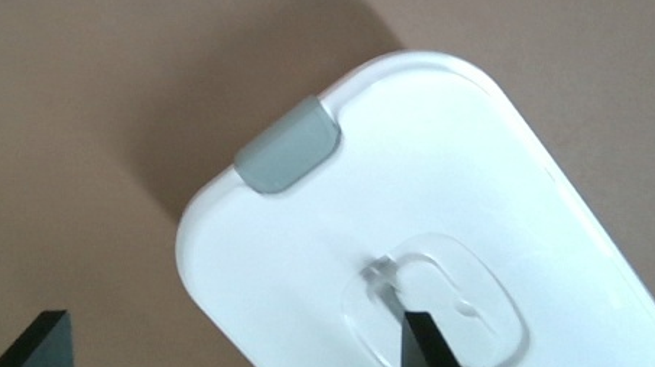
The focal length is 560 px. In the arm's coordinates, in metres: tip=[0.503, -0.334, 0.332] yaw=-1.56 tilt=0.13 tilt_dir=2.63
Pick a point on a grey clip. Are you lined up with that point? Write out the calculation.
Grey clip: pixel (288, 146)
Spot straight below the gripper: (276, 177)
Error right in the picture ≈ 0.008 m
Error up in the picture ≈ 0.020 m
Picture right, in the arm's axes = (cos(yaw), sin(yaw)) = (cos(-1.56), sin(-1.56)) = (0.011, -1.000)
Picture up, in the arm's axes = (-sin(yaw), cos(yaw)) = (1.000, 0.011)
Move = error right × picture right + error up × picture up = 0.008 × (0.011, -1.000) + 0.020 × (1.000, 0.011) = (0.020, -0.008) m
Goal = tip + move = (0.503, -0.334) + (0.020, -0.008) = (0.523, -0.342) m
Distance to move = √(0.020² + (-0.008)²) = 0.022 m
Lined up (within 0.02 m)? 0.022 ≥ 0.02, so no
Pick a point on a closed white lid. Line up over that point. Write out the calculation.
Closed white lid: pixel (441, 217)
Spot straight below the gripper: (276, 177)
Error right in the picture ≈ 0.104 m
Error up in the picture ≈ -0.030 m
Picture right, in the arm's axes = (cos(yaw), sin(yaw)) = (cos(-1.56), sin(-1.56)) = (0.011, -1.000)
Picture up, in the arm's axes = (-sin(yaw), cos(yaw)) = (1.000, 0.011)
Move = error right × picture right + error up × picture up = 0.104 × (0.011, -1.000) + (-0.030) × (1.000, 0.011) = (-0.029, -0.104) m
Goal = tip + move = (0.503, -0.334) + (-0.029, -0.104) = (0.474, -0.438) m
Distance to move = √((-0.029)² + (-0.104)²) = 0.108 m
Lined up before the move (within 0.02 m)? 0.108 ≥ 0.02, so no
